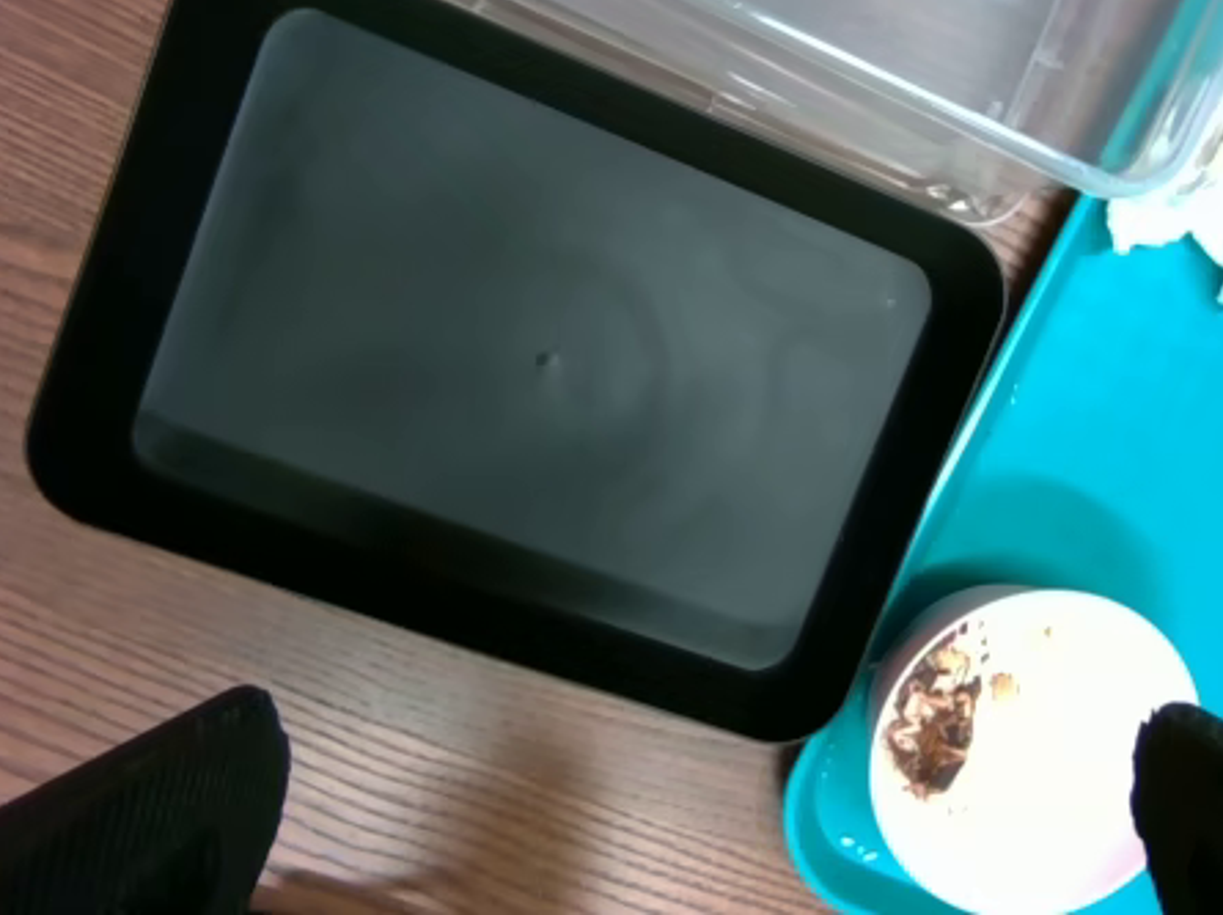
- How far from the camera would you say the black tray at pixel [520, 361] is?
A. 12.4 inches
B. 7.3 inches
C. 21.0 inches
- A. 12.4 inches
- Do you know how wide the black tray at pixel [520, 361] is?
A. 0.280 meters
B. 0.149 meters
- A. 0.280 meters
